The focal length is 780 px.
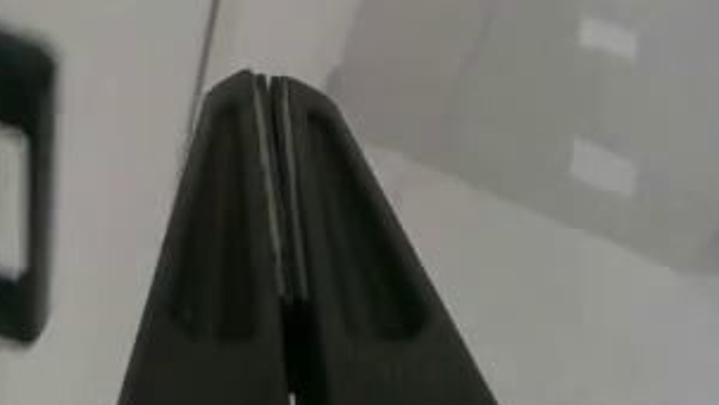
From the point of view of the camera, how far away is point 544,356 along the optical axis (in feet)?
3.49

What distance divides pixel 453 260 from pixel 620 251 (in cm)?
25.1

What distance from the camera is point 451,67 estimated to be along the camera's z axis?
1.08 meters

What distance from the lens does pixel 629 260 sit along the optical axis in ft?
3.97

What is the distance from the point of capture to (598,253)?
1223 millimetres

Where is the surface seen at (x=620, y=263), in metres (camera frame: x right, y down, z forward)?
(0.369, 0.084, 1.225)

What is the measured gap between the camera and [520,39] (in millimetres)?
1033

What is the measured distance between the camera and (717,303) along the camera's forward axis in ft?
4.07

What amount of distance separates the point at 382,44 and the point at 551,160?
281mm

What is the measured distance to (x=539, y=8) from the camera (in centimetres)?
100.3

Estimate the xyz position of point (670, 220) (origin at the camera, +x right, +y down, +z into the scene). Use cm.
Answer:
(40.3, 1.9, 112.5)

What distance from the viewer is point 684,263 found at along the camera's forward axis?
3.805 feet

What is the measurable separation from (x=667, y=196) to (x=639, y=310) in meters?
0.17

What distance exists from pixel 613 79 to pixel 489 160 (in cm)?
20.1

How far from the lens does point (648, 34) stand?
3.250 ft

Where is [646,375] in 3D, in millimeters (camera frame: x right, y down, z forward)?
(356, 216, 1094)

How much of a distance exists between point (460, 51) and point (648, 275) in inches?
17.13

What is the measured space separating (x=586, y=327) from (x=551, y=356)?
89 mm
